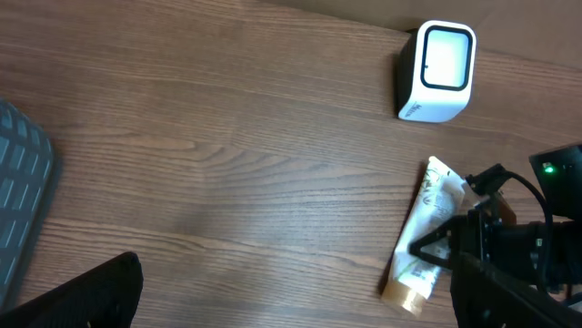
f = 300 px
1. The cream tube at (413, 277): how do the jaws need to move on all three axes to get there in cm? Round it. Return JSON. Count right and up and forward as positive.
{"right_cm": 15, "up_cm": -22, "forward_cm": 20}
